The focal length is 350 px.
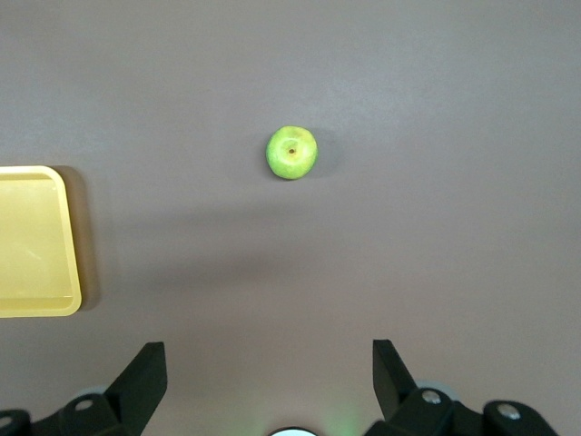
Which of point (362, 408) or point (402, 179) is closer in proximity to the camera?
point (402, 179)

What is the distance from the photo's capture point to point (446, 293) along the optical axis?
0.622m

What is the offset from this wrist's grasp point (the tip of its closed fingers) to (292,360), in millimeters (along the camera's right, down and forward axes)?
(11, 202, 489)

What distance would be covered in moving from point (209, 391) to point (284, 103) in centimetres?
54.7

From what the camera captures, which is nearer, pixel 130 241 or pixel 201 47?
pixel 201 47

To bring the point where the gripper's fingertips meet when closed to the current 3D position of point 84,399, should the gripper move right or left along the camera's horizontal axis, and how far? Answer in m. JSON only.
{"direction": "left", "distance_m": 0.053}

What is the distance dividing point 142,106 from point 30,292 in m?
0.397

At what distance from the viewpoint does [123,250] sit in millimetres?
620

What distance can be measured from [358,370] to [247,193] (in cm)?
38.5

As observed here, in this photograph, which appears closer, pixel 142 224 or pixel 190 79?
pixel 190 79

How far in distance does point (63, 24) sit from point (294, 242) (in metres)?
0.510

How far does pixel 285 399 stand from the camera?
2.194 feet

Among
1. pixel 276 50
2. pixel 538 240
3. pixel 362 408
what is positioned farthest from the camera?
pixel 362 408

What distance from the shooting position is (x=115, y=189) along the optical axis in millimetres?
600

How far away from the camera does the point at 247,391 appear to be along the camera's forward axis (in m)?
0.668

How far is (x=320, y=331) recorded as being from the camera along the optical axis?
641 millimetres

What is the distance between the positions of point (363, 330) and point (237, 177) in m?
0.354

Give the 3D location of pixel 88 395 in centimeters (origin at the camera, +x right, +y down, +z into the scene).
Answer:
(-6.3, 5.4, 10.7)

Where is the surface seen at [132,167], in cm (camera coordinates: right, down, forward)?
(-27.2, -8.8, 59.3)

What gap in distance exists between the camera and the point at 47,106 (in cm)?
57.7

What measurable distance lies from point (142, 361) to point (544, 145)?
0.665 metres

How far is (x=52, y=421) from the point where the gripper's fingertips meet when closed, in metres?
0.085

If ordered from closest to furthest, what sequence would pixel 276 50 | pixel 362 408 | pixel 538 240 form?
pixel 276 50 → pixel 538 240 → pixel 362 408

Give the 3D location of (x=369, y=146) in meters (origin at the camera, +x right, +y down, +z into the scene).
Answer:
(0.127, -0.120, 0.577)

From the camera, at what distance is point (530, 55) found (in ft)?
1.788

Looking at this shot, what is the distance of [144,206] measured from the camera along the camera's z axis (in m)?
0.605

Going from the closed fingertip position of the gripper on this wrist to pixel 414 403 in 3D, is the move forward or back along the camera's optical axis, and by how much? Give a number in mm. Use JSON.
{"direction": "back", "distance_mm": 62}
